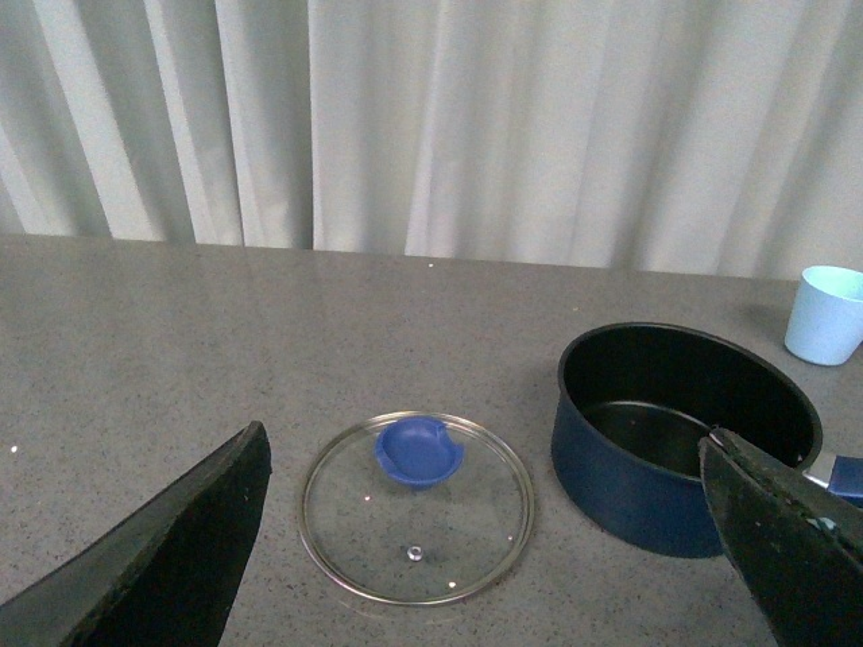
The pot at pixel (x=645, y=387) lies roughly 0.406 meters from the fingertips.
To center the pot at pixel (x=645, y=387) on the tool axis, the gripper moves 0.178 meters right and 0.206 meters down.
